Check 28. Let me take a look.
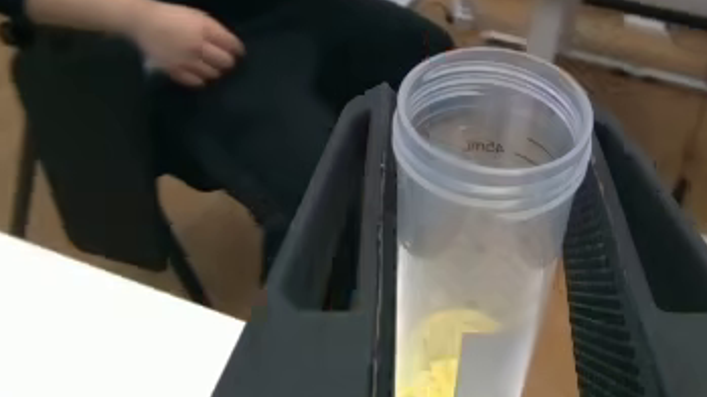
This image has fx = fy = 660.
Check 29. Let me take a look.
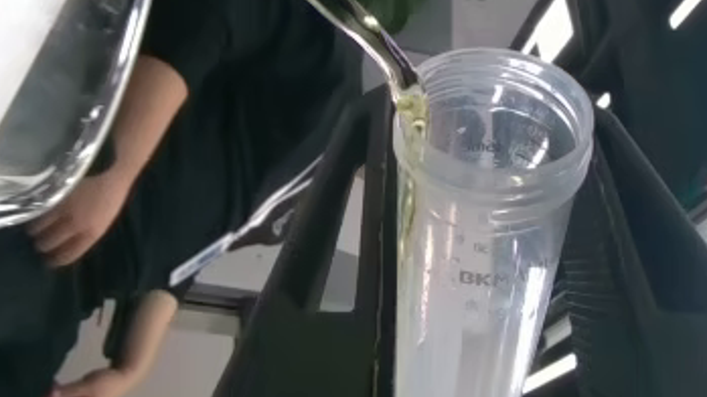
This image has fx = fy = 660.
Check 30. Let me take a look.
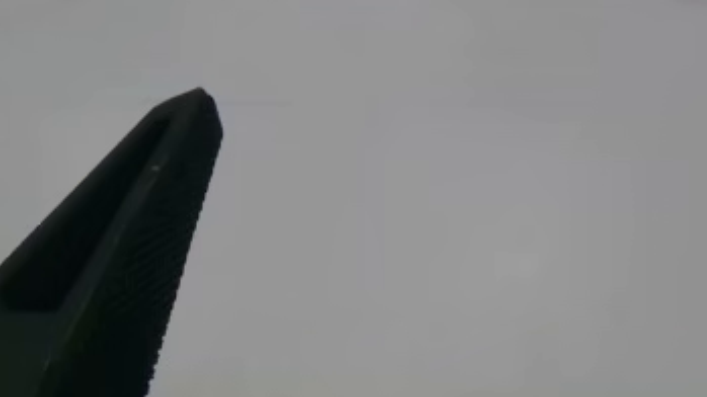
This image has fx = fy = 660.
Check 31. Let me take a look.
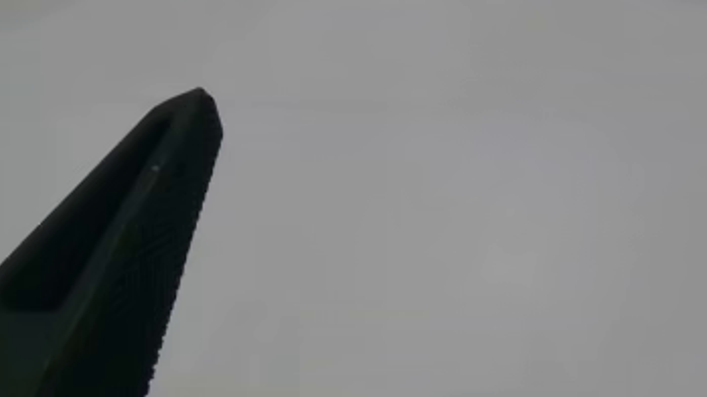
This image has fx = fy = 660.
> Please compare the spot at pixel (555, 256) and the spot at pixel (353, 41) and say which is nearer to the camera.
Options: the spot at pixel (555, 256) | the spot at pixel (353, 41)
the spot at pixel (555, 256)
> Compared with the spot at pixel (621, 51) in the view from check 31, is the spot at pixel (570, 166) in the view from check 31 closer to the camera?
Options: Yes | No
Yes
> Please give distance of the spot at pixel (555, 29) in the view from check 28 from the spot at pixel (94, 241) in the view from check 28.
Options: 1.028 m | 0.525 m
1.028 m
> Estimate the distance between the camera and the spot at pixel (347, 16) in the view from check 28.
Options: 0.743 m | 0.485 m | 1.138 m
1.138 m
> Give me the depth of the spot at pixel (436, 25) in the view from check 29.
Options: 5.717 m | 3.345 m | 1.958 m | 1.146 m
3.345 m
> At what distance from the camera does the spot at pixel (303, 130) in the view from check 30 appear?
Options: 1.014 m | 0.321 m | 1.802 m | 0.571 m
0.321 m
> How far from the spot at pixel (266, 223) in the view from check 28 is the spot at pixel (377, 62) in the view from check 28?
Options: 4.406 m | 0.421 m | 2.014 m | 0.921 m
0.421 m
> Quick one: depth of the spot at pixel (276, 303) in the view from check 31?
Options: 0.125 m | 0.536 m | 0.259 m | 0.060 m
0.259 m
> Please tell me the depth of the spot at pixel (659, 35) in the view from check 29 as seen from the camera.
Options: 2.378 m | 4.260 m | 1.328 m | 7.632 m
4.260 m
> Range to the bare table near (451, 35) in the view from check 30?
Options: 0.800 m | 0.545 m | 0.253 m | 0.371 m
0.371 m
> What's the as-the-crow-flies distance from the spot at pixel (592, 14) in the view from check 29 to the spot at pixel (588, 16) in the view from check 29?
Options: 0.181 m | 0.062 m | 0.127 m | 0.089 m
0.062 m
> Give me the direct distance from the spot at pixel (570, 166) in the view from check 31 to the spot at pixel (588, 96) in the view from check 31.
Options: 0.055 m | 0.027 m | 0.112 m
0.055 m
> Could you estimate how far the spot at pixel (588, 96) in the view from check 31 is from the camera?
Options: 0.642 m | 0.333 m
0.333 m
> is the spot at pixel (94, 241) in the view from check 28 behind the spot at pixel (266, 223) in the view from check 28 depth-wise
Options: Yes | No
Yes
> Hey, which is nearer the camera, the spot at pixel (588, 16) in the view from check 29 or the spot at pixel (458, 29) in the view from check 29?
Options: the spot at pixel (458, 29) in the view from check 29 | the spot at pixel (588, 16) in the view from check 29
the spot at pixel (458, 29) in the view from check 29
